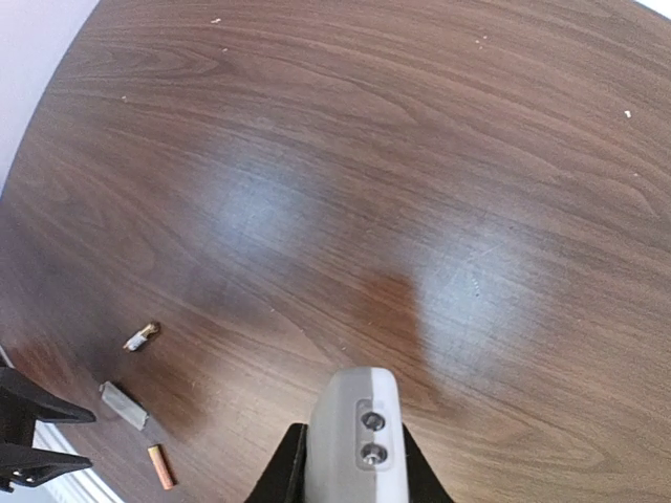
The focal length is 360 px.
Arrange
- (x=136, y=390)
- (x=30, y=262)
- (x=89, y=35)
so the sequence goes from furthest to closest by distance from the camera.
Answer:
1. (x=89, y=35)
2. (x=30, y=262)
3. (x=136, y=390)

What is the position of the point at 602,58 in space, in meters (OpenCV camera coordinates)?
(0.231, -0.169, 0.222)

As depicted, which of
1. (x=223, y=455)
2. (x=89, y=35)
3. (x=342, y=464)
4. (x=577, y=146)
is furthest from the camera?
(x=89, y=35)

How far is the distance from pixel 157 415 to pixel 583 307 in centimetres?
35.9

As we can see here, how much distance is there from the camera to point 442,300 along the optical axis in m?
0.231

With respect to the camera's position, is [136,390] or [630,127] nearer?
[630,127]

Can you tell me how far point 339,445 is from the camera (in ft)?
0.209

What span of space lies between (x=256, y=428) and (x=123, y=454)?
175mm

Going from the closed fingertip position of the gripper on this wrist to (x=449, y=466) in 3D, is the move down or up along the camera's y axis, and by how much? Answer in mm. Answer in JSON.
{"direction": "down", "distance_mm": 99}

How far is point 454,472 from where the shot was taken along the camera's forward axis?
0.689 feet

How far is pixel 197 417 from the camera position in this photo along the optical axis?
0.855 feet

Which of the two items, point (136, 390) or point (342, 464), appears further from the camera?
point (136, 390)

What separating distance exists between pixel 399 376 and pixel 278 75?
0.266m

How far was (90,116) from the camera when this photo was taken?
1.162ft

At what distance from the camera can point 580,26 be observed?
23.0 centimetres

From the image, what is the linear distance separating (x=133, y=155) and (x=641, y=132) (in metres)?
0.475

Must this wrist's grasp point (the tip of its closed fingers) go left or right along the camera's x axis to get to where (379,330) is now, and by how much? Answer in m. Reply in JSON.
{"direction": "right", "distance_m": 0.025}

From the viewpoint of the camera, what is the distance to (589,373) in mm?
197

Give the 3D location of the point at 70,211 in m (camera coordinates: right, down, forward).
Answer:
(-0.320, -0.045, 0.336)

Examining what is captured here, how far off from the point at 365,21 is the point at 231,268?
0.812ft

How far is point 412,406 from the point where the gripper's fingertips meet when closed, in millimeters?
151

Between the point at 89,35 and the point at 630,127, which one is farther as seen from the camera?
the point at 89,35

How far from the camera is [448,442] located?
215 mm

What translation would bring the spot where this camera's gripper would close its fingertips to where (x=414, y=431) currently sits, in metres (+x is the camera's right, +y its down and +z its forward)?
(0.050, 0.072, 0.130)

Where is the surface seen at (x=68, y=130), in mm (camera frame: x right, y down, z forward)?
(-367, -161, 364)

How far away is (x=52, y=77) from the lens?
1.354 feet

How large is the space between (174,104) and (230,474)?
35.1cm
